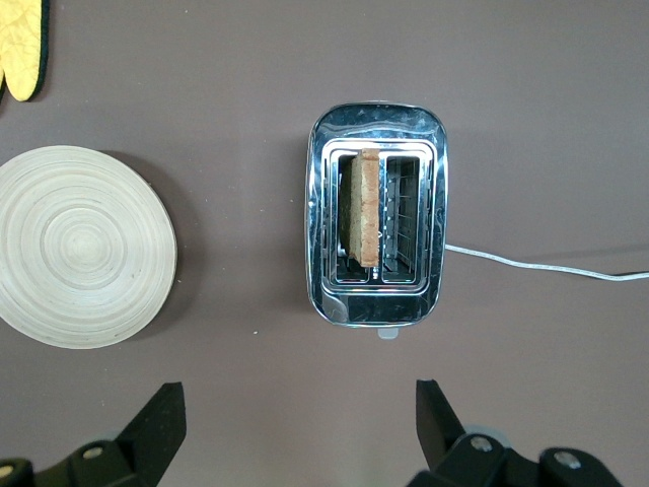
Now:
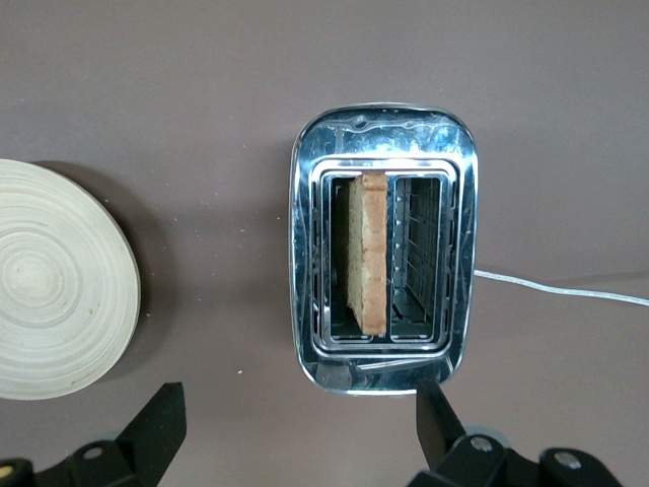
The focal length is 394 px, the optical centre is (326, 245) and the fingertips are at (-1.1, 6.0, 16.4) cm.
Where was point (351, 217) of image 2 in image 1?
[353, 185]
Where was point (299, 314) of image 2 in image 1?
[312, 259]
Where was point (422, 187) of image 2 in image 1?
[408, 172]
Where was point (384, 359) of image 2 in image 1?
[377, 296]
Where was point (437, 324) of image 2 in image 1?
[418, 270]
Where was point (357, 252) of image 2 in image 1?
[357, 208]
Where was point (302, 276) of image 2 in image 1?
[315, 229]
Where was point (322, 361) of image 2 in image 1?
[330, 298]
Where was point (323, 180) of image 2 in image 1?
[332, 157]
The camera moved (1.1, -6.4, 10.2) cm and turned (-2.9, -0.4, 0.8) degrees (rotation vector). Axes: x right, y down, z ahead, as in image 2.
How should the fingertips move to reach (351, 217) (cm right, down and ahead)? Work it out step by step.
In image 1: (353, 185)
Lens distortion: small
With the camera's turn undone = (353, 185) rotated by (2.9, 0.4, -0.8) degrees = (355, 164)
Parallax in y = 164 - 217 = -53 px
Pixels from centre = 164 - 245 = -81 px
Depth = (focal length · move down - pixels from centre · move ahead) / parallax = (394 · (-6.4) - (-81) · 10.2) / (-53) = (-2521.6 - (-826.2)) / (-53) = -1695.4 / (-53) = 32.0 cm
Right of the camera = (x - centre x) · depth / focal length = (351 - 326) · 32.0 / 394 = 2.0 cm
Down from the camera = (y - centre y) · depth / focal length = (217 - 245) · 32.0 / 394 = -2.3 cm
Offset = (right, down, depth) - fingertips = (2.0, -2.3, 32.0) - (-1.1, 6.0, 16.4) = (3.1, -8.3, 15.6) cm
If I closed now, would that point be between the fingertips? no
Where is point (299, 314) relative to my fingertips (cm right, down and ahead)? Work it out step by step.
In image 1: (312, 259)
Lens distortion: small
With the camera's turn undone = (312, 259) rotated by (2.9, 0.4, -0.8) degrees = (315, 239)
Parallax in y = 239 - 314 = -75 px
Pixels from centre = 239 - 245 = -6 px
Depth = (focal length · move down - pixels from centre · move ahead) / parallax = (394 · (-6.4) - (-6) · 10.2) / (-75) = (-2521.6 - (-61.2)) / (-75) = -2460.4 / (-75) = 32.8 cm
Right of the camera = (x - centre x) · depth / focal length = (299 - 326) · 32.8 / 394 = -2.2 cm
Down from the camera = (y - centre y) · depth / focal length = (314 - 245) · 32.8 / 394 = 5.7 cm
Offset = (right, down, depth) - fingertips = (-2.2, 5.7, 32.8) - (-1.1, 6.0, 16.4) = (-1.1, -0.3, 16.4) cm
If I closed now, would that point be between the fingertips? no
